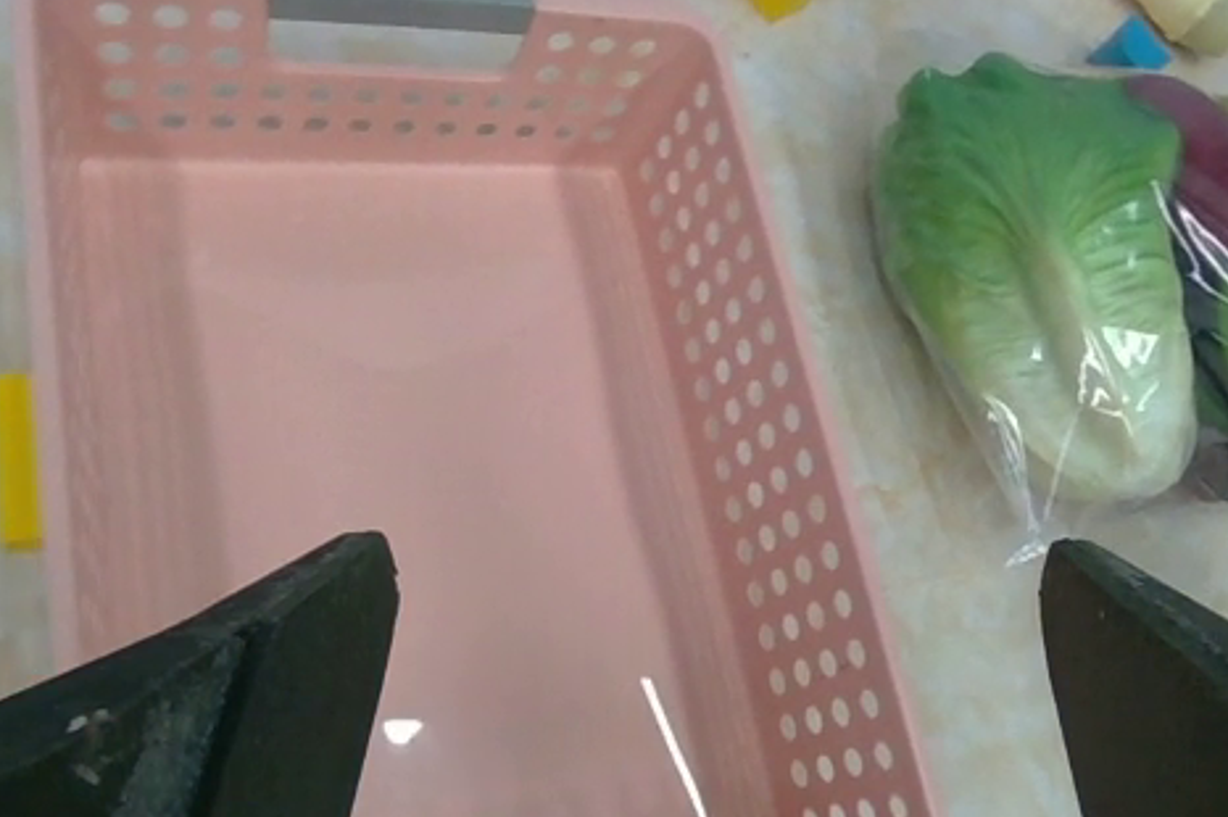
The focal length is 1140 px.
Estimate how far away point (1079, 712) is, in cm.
13.3
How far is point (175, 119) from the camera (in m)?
0.355
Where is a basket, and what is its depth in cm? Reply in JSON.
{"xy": [415, 314], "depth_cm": 39.4}
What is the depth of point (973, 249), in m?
0.422
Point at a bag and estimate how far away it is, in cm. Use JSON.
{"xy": [1197, 283], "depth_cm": 42.9}
